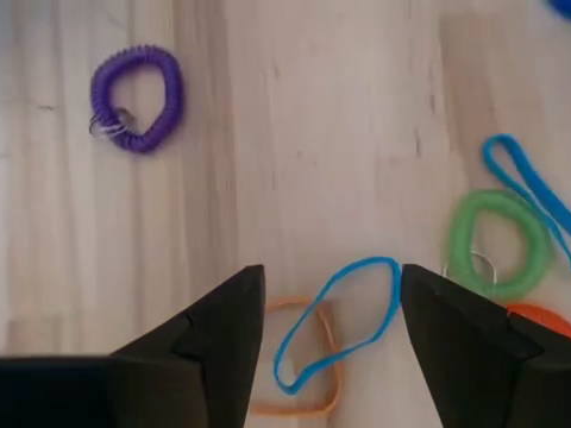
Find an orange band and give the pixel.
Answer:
[300, 398]

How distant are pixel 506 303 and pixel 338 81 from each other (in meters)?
0.133

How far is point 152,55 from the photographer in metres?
0.195

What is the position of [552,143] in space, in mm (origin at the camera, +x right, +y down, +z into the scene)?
(131, -35, 182)

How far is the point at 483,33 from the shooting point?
0.190 metres

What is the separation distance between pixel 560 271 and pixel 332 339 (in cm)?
11.2

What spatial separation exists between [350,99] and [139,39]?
0.371 feet

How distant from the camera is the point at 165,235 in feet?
0.621

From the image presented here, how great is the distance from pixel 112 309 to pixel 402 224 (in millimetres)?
145

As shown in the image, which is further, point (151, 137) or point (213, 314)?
point (151, 137)

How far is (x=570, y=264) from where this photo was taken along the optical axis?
6.88 inches

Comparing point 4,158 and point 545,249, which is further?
point 4,158

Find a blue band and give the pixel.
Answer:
(336, 321)

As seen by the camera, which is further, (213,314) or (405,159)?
(405,159)

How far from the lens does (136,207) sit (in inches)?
7.56

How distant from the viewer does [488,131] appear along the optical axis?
185mm

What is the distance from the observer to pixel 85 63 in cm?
20.2

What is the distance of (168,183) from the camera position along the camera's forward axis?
192mm

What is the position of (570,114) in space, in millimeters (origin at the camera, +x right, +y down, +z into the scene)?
(140, -49, 183)
